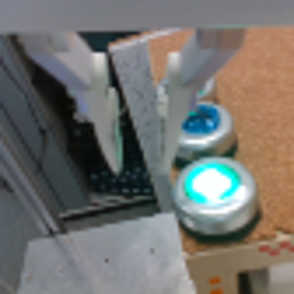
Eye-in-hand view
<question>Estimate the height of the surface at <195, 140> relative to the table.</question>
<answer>~3.7 centimeters</answer>
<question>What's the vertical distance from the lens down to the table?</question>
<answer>~26.0 centimeters</answer>
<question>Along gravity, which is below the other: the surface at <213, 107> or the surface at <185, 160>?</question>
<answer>The surface at <185, 160></answer>
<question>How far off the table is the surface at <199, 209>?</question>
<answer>~3.5 centimeters</answer>
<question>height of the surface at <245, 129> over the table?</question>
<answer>~0.0 centimeters</answer>
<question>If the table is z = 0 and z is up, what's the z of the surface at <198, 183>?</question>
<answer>~3.9 centimeters</answer>
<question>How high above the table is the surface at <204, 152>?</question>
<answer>~2.8 centimeters</answer>
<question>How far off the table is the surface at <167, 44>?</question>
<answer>~0.0 centimeters</answer>
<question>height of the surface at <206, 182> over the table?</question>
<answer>~3.9 centimeters</answer>
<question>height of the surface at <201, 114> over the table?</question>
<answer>~4.2 centimeters</answer>
